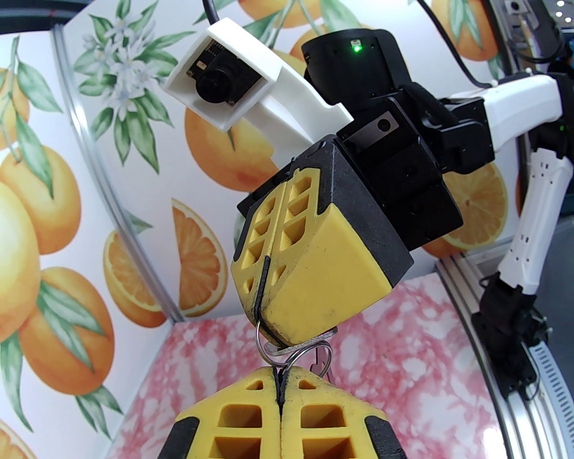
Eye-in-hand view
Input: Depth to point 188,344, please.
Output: 0.691 m, roughly.
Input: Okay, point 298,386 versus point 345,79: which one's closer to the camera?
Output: Looks like point 298,386.
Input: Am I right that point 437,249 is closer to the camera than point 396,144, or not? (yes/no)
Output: No.
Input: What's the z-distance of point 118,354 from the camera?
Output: It's about 0.587 m away.
